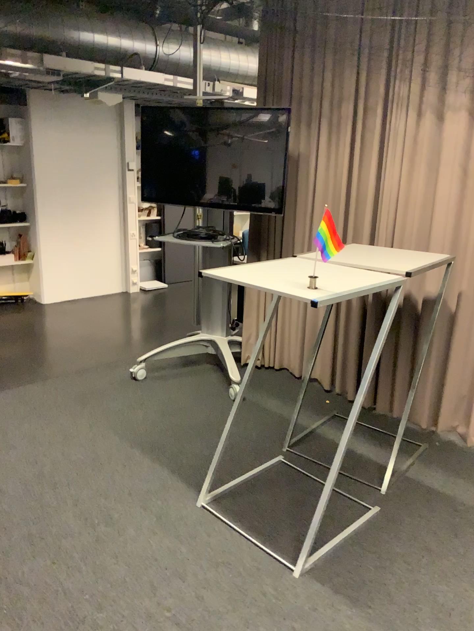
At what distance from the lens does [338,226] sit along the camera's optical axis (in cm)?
342

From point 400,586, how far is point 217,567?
692 millimetres

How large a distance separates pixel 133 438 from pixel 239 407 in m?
0.75

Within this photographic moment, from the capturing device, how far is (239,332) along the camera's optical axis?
4.01m

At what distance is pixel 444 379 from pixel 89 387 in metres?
2.30

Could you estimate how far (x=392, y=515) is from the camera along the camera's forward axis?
238 centimetres

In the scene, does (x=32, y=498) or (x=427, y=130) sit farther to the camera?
(x=427, y=130)

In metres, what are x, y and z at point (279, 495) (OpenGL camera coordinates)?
(0.20, -0.89, -2.50)

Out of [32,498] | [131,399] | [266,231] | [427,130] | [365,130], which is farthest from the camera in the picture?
[266,231]

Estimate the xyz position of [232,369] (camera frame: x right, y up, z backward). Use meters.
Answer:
(-0.03, -0.40, -3.41)

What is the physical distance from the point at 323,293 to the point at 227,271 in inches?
17.0

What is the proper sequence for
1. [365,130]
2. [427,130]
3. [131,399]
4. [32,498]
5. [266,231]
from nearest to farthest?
[32,498]
[427,130]
[365,130]
[131,399]
[266,231]

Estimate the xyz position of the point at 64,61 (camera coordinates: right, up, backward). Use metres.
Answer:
(-1.25, 1.80, -3.83)

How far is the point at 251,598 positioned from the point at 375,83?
2722 millimetres

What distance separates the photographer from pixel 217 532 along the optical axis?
224 cm

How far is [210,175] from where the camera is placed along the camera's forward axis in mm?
3555

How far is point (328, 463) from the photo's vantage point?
110 inches

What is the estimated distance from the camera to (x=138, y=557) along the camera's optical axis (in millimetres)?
2078

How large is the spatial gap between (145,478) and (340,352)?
147 centimetres

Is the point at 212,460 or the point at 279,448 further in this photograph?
the point at 279,448

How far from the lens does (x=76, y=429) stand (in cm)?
304

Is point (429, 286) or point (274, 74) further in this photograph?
point (274, 74)

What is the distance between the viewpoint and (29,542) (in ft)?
6.97
